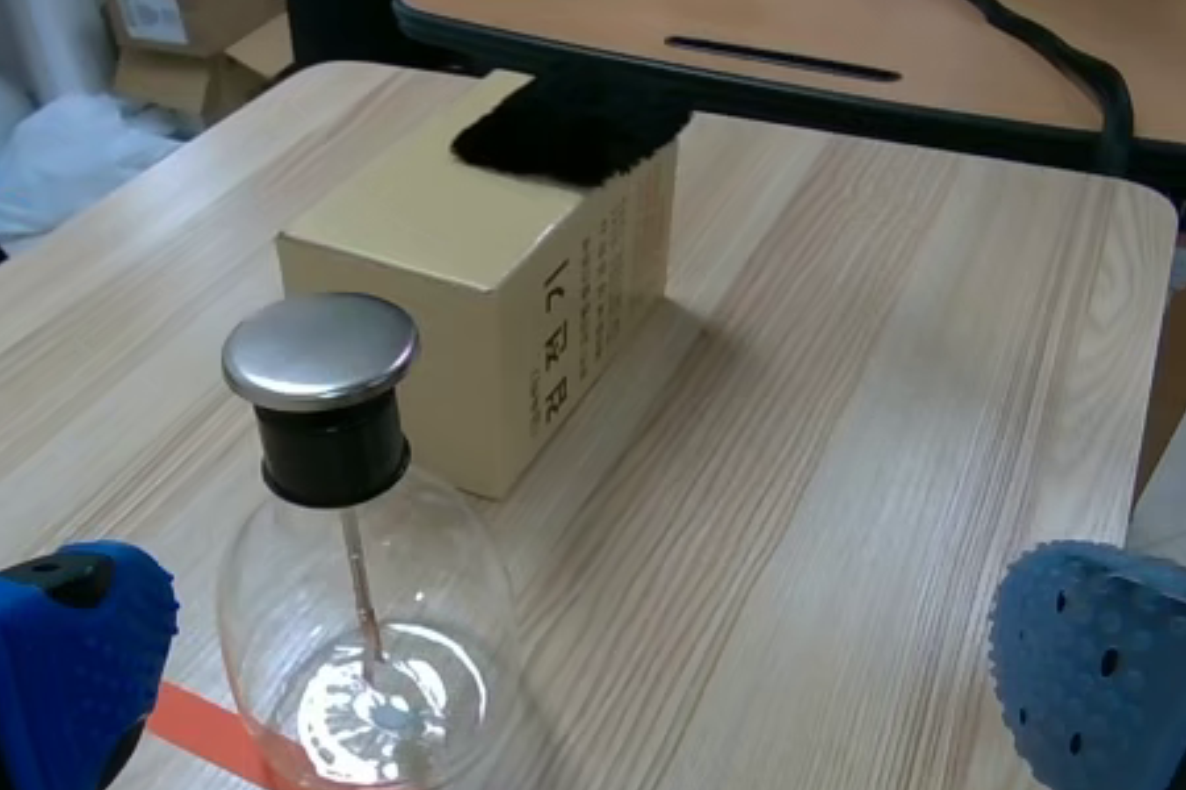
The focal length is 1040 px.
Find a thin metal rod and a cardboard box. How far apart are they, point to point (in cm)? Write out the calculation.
Thin metal rod: at (351, 525), depth ~ 27.9 cm
Cardboard box: at (528, 280), depth ~ 38.1 cm
Difference in the image plane ~ 10.5 cm
Depth difference = 38.1 - 27.9 = 10.2 cm
Distance = sqrt(difference in the image plane**2 + depth difference**2) = sqrt(10.5**2 + 10.2**2) = 14.6 cm
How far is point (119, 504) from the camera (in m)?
0.45
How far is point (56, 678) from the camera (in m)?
0.09
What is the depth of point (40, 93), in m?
2.29
